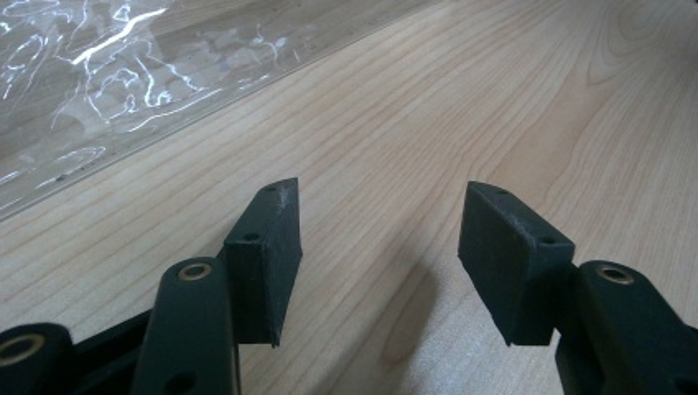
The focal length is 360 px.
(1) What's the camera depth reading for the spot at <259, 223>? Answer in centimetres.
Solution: 7.2 centimetres
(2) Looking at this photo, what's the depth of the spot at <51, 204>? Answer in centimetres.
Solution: 10.1 centimetres
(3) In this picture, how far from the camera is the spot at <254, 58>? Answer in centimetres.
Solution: 14.7 centimetres
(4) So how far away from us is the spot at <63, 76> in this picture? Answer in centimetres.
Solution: 12.3 centimetres
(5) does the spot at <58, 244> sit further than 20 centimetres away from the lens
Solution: no
